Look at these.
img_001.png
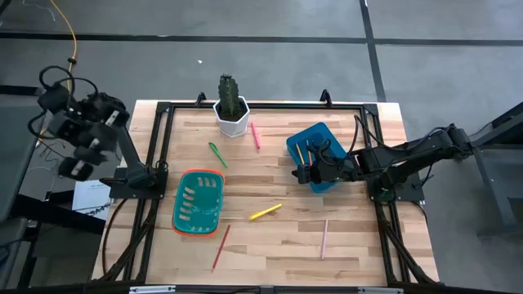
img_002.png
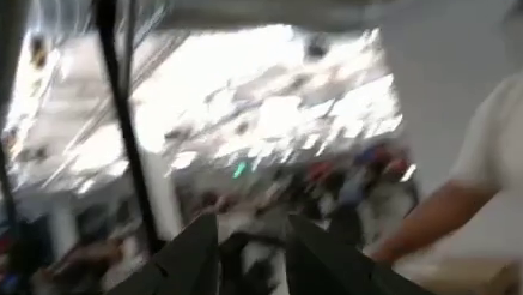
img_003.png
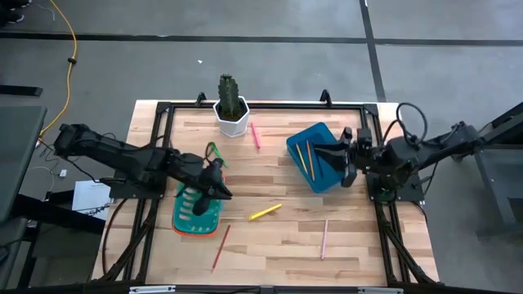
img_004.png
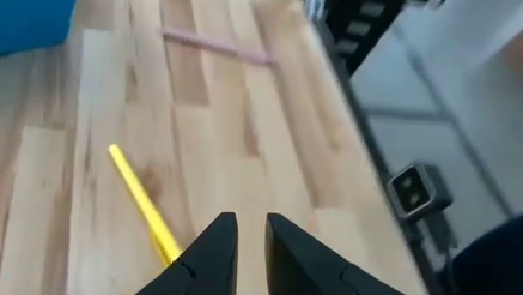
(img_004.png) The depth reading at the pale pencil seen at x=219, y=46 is 0.48 m.
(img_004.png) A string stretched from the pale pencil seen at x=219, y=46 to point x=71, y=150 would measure 0.23 m.
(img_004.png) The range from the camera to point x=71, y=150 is 0.32 m.
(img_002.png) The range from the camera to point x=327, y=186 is 4.85 m.
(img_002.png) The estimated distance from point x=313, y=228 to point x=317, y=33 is 4.12 m.
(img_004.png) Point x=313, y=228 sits 0.37 m from the camera.
